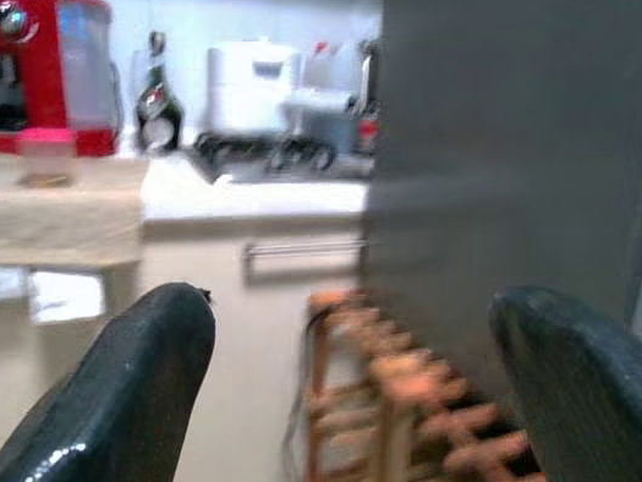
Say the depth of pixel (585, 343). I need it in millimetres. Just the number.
71
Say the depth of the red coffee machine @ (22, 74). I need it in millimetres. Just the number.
834
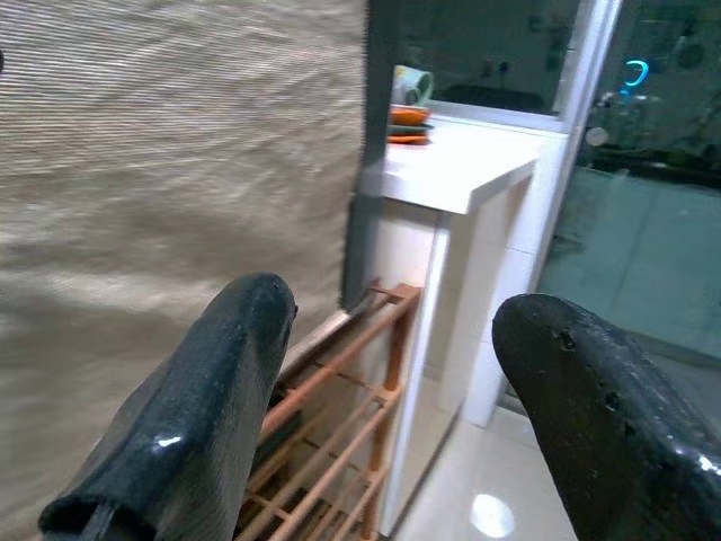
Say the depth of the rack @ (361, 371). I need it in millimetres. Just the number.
654
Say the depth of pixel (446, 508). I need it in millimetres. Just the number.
943
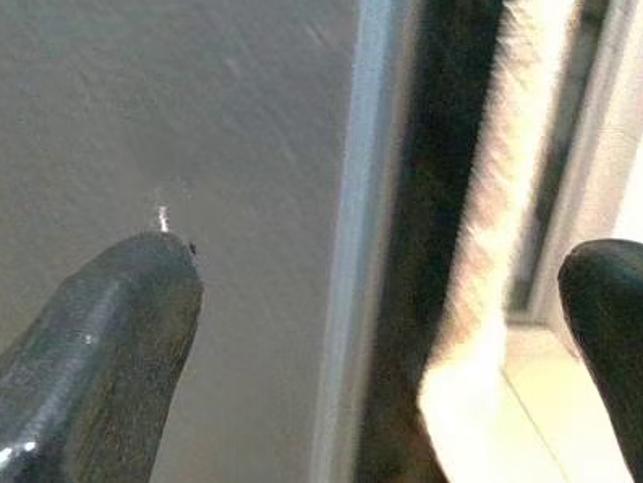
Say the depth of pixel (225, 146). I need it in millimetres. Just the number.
126
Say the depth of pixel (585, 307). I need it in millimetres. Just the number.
93
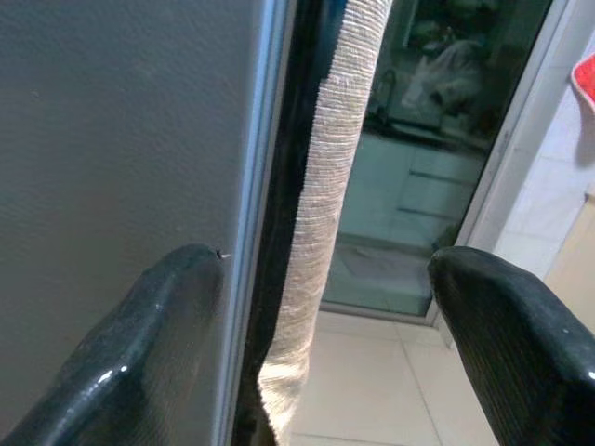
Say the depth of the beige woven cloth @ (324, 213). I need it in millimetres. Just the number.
133
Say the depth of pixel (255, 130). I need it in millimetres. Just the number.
119
